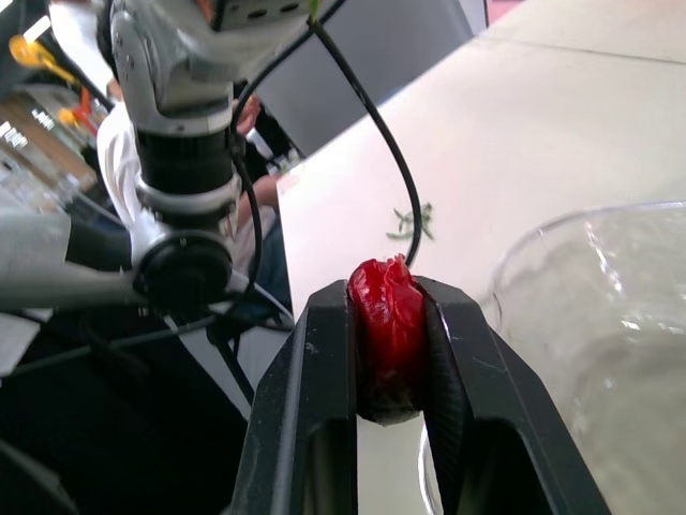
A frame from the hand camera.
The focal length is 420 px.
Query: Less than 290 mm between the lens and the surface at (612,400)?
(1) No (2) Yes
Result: 2
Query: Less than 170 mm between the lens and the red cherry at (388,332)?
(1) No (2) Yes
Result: 2
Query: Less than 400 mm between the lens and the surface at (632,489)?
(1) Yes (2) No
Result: 1
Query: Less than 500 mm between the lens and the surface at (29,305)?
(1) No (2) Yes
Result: 2
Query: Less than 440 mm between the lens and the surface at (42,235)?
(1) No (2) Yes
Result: 2
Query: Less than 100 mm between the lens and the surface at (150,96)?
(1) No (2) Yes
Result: 1
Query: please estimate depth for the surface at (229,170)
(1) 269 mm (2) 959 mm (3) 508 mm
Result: 1
